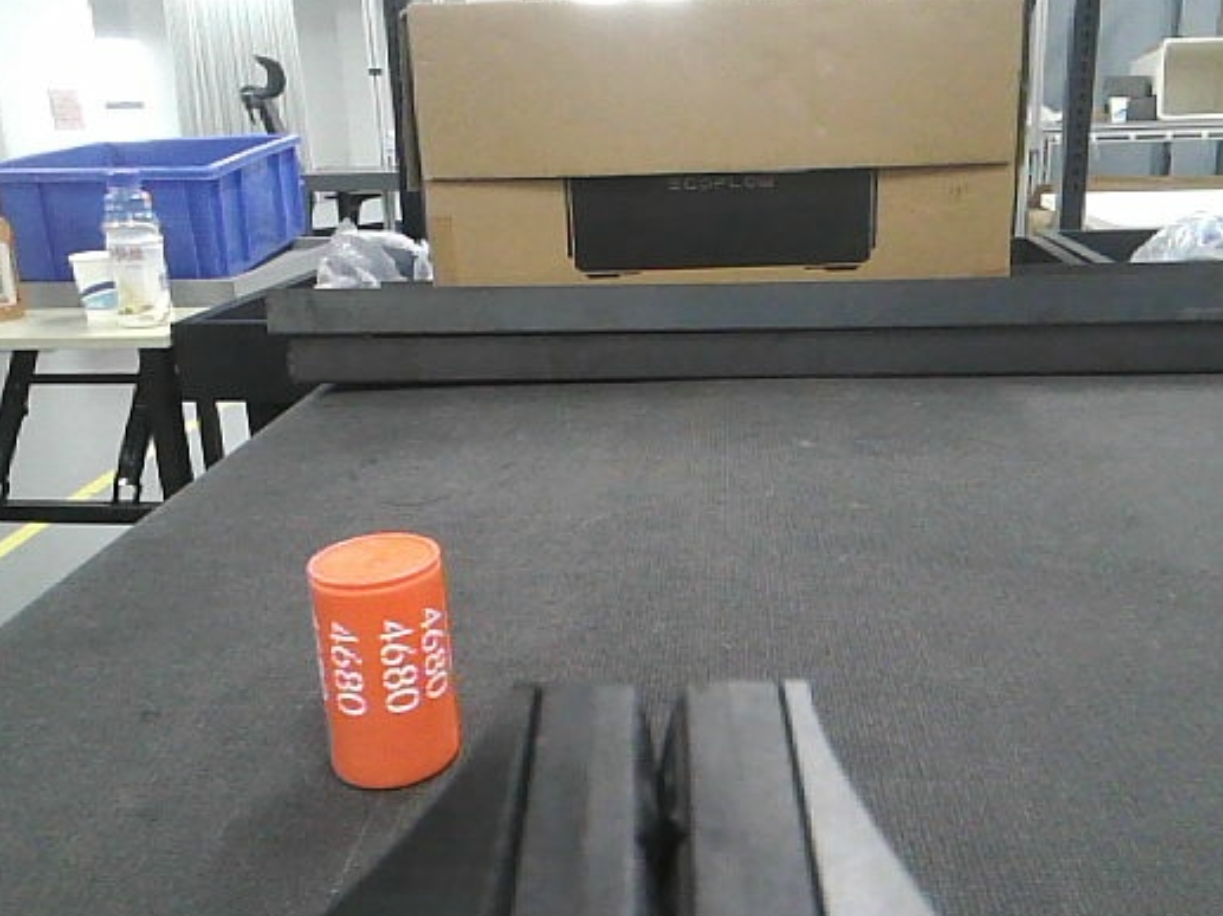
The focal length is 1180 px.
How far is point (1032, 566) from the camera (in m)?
0.56
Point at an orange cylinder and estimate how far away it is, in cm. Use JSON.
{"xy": [386, 659], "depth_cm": 38.6}
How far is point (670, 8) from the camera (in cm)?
90.0
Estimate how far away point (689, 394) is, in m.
0.86
